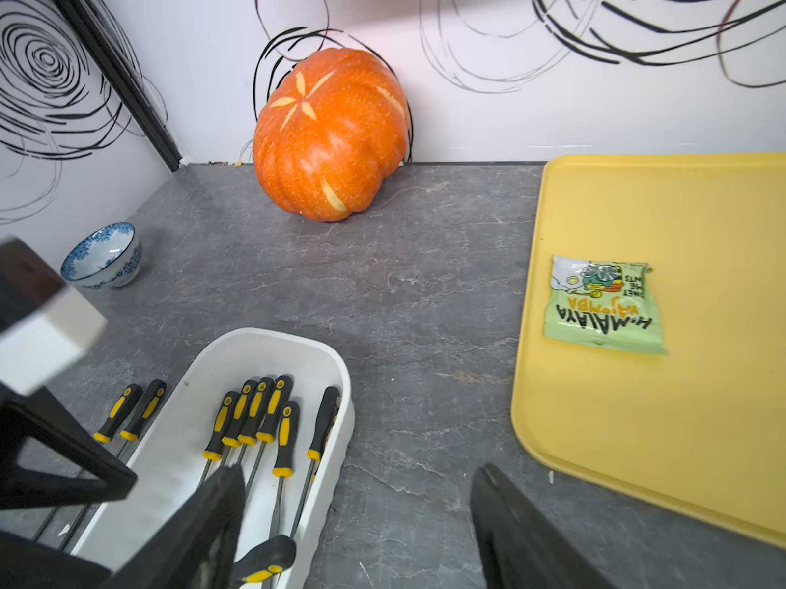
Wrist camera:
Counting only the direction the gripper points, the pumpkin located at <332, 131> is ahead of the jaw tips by 36.7 cm.
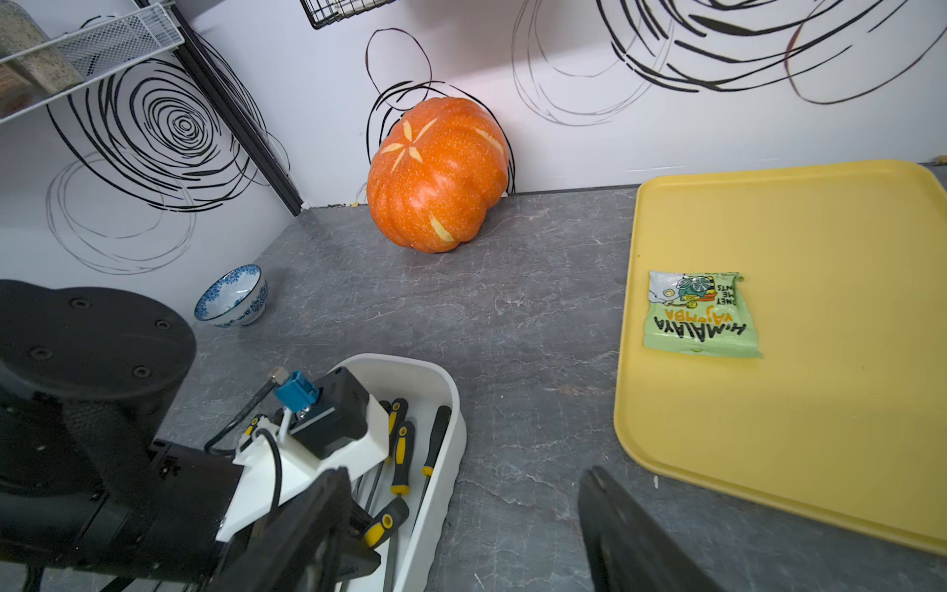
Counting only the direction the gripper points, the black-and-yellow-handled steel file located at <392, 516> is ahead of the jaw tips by 8.6 cm.
